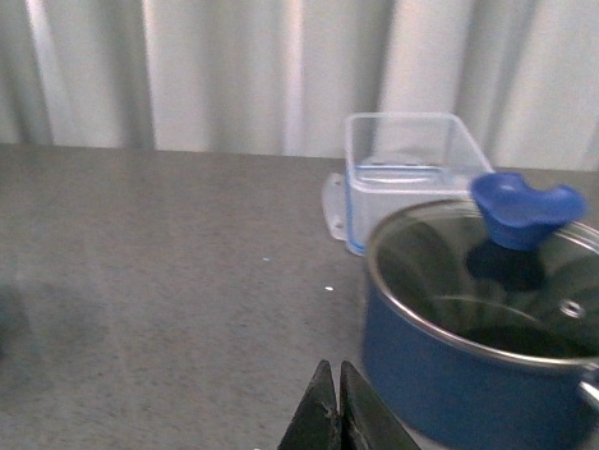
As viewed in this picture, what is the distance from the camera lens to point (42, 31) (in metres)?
0.65

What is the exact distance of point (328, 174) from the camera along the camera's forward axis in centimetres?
66.4

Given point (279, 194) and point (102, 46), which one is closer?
point (279, 194)

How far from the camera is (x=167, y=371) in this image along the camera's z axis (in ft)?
1.15

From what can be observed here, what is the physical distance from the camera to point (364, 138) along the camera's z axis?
2.184 feet

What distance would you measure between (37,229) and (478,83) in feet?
1.81

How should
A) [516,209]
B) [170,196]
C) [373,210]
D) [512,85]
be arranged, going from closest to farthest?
1. [516,209]
2. [373,210]
3. [170,196]
4. [512,85]

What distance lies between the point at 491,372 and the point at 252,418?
0.489 feet

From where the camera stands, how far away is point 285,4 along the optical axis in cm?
62.4

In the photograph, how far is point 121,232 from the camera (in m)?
0.52

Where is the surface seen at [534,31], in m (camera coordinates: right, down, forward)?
(0.275, -0.226, 0.620)

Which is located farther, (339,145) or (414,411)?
(339,145)

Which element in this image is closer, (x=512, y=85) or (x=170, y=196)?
(x=170, y=196)

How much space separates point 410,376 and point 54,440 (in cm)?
21.9

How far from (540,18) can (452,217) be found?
382mm

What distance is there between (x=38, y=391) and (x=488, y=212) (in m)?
0.31

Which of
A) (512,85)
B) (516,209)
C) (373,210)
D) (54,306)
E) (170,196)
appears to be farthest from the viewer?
(512,85)

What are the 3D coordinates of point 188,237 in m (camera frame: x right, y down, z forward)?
(-0.113, 0.013, 0.516)

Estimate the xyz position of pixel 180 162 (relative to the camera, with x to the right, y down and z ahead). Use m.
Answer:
(-0.161, -0.083, 0.688)

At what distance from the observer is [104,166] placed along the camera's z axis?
67.0 centimetres

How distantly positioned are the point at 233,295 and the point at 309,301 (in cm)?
6.6

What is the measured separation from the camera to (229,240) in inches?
20.17

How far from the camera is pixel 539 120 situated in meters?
0.67
